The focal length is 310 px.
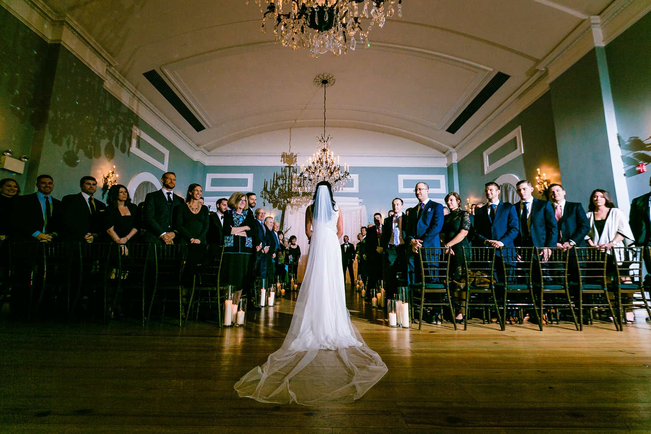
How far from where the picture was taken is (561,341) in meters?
2.46

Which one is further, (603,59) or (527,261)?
(603,59)

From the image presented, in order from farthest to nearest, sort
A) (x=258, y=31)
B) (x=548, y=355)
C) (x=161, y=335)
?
(x=258, y=31) > (x=161, y=335) > (x=548, y=355)

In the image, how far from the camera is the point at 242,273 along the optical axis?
3.67 meters

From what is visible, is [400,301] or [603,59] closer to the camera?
[400,301]

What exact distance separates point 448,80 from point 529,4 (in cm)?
220

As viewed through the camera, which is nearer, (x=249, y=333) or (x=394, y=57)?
(x=249, y=333)

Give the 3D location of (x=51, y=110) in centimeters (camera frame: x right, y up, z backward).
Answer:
(-443, 172, -497)

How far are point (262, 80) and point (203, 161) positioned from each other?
413 centimetres

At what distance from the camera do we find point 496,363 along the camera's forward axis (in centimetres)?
183

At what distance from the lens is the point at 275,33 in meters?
3.68

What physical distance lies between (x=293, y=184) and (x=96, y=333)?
8.09m

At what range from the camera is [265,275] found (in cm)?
497

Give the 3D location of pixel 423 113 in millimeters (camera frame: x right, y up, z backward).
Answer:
(2761, 2913, -8656)

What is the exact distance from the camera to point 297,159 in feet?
34.1

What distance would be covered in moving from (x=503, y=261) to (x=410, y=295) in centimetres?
101

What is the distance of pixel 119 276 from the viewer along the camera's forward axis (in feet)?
9.52

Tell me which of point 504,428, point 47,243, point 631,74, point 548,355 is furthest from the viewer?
point 631,74

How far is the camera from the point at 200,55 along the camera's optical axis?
21.3 ft

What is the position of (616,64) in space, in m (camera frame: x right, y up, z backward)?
(4.49, 2.35, -4.74)

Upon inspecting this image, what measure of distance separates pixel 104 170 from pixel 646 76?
9249mm

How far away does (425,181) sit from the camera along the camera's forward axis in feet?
33.7

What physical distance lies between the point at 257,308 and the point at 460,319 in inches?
100
